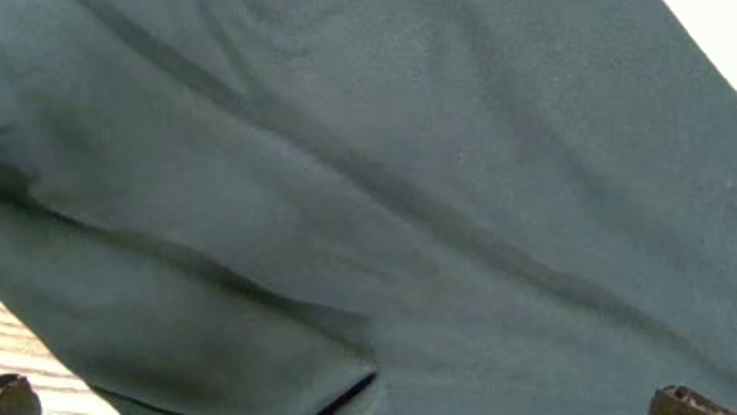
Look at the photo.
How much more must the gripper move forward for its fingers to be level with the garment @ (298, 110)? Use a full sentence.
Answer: Along the gripper's pointing direction, the garment @ (298, 110) lies ahead of the fingertips by 0.17 m.
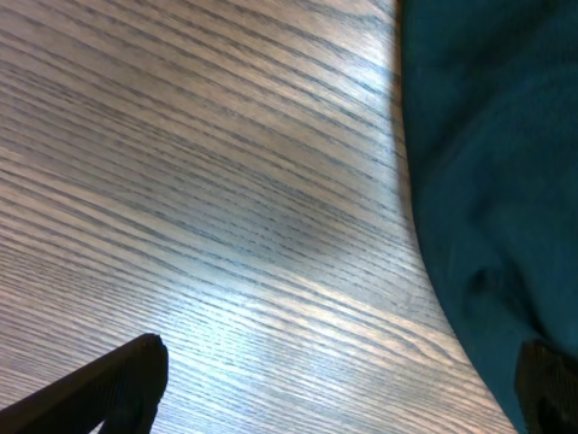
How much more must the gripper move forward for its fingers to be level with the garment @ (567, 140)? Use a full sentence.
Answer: Along the gripper's pointing direction, the garment @ (567, 140) lies ahead of the fingertips by 0.11 m.
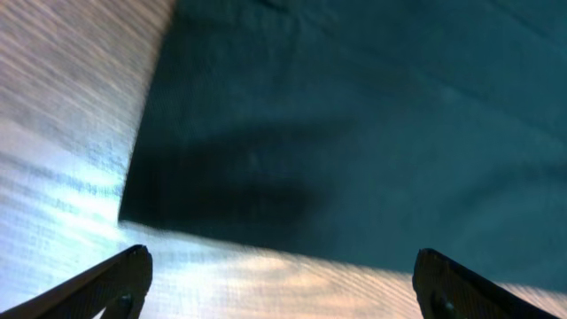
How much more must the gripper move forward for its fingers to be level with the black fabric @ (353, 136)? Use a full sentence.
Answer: Along the gripper's pointing direction, the black fabric @ (353, 136) lies ahead of the fingertips by 0.07 m.
